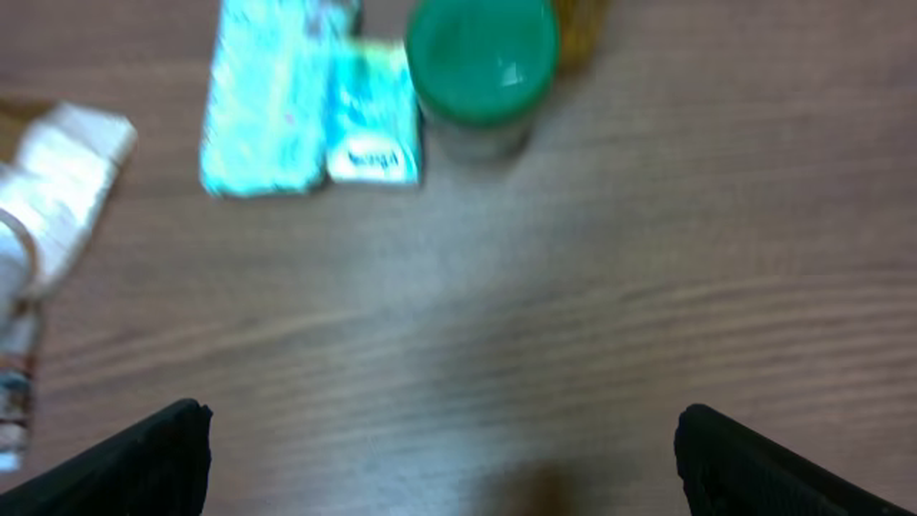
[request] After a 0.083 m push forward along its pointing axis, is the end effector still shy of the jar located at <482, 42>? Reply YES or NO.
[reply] YES
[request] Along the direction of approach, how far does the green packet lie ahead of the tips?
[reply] ~0.19 m
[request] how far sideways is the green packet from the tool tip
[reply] 0.04 m to the left
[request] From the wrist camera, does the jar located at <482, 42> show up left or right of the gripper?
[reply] right
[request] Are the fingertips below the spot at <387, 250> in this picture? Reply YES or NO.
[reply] YES
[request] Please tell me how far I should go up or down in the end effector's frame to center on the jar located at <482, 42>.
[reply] 0.07 m up
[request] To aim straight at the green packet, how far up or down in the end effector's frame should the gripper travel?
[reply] 0.04 m up
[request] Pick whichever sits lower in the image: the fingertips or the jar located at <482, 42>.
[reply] the fingertips
